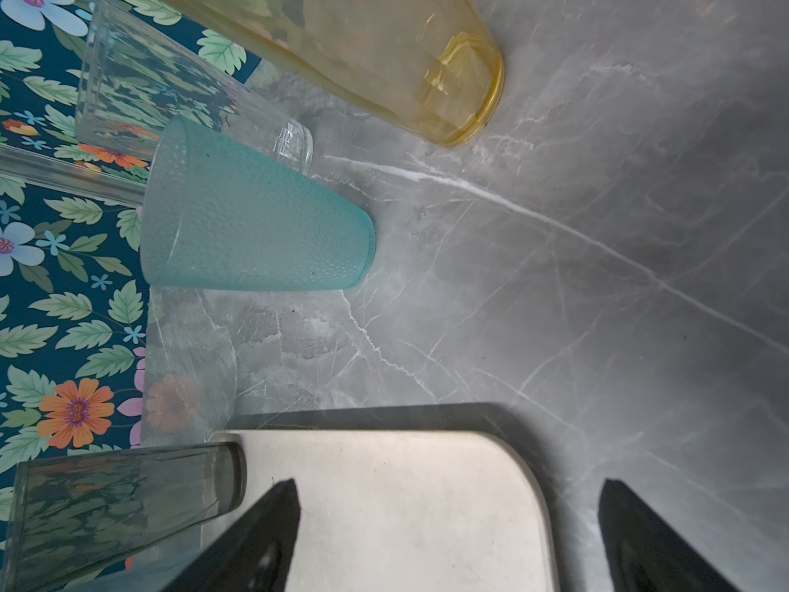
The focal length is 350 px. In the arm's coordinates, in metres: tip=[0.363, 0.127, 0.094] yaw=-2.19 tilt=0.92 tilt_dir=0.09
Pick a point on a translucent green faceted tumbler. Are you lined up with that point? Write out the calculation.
Translucent green faceted tumbler: at (242, 227)
Where the gripper would land if it went straight down: (557, 448)
Gap right in the picture ≈ -0.113 m
Gap up in the picture ≈ 0.096 m
Picture right, in the arm's axes = (cos(yaw), sin(yaw)) = (cos(-2.19), sin(-2.19)) = (-0.580, -0.814)
Picture up, in the arm's axes = (-sin(yaw), cos(yaw)) = (0.814, -0.580)
Move = gap right * picture right + gap up * picture up = -0.113 * (-0.580, -0.814) + 0.096 * (0.814, -0.580) = (0.144, 0.036) m
Goal = tip + move = (0.363, 0.127) + (0.144, 0.036) = (0.507, 0.163) m
Length of the move = sqrt(0.144^2 + 0.036^2) = 0.148 m
Lined up (within 0.02 m)? 0.148 >= 0.02, so no
